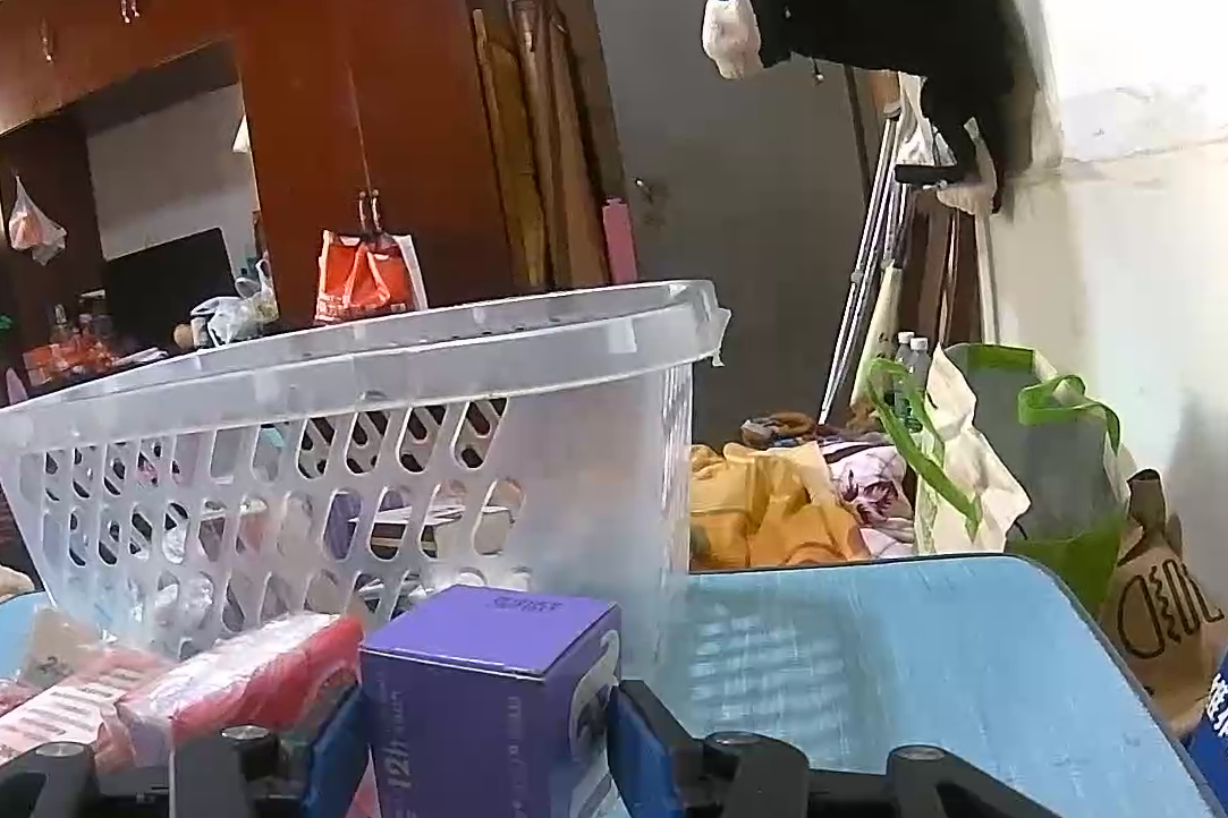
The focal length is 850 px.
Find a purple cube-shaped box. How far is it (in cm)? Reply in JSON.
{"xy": [494, 716], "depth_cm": 11.9}
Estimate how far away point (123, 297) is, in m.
3.00
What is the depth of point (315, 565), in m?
0.26
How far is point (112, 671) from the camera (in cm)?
23.1
